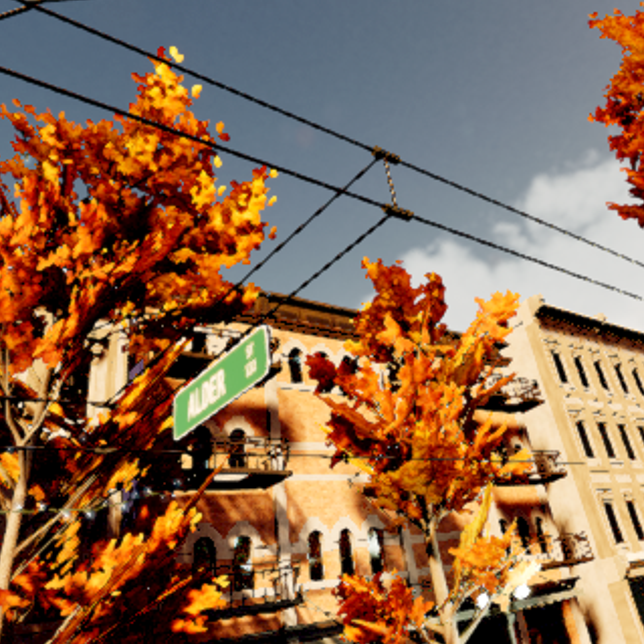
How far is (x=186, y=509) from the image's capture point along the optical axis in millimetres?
11132

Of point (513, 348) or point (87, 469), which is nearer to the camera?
point (87, 469)

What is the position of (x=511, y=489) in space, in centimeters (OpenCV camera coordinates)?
(668, 564, 2298)

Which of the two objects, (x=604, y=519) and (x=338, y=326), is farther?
(x=604, y=519)

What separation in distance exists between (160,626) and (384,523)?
9.79m

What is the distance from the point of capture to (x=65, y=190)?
33.6 ft

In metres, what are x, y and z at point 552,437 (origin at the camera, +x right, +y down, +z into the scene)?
(9.11, 4.39, 25.45)

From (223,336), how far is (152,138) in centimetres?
791

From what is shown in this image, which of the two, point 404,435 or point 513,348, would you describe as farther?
point 513,348

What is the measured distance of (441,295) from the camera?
1566 cm

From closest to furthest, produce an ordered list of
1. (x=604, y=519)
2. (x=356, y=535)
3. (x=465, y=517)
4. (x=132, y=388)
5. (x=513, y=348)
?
(x=132, y=388), (x=356, y=535), (x=465, y=517), (x=604, y=519), (x=513, y=348)

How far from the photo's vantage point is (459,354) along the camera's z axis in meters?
16.1

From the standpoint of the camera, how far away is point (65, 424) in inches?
511

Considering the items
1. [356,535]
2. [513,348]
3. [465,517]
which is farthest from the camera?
[513,348]

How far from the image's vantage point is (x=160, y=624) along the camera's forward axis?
10383 millimetres

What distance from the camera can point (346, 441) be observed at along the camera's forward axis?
15.1 metres

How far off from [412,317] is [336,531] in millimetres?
6065

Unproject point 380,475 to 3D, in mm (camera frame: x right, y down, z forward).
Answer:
(1370, 3199, 14765)

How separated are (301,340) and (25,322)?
10817 mm

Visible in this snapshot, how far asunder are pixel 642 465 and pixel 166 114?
2552cm

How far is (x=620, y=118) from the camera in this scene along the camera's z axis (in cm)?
1213

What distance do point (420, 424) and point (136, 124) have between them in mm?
7639

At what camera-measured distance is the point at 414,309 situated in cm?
1607
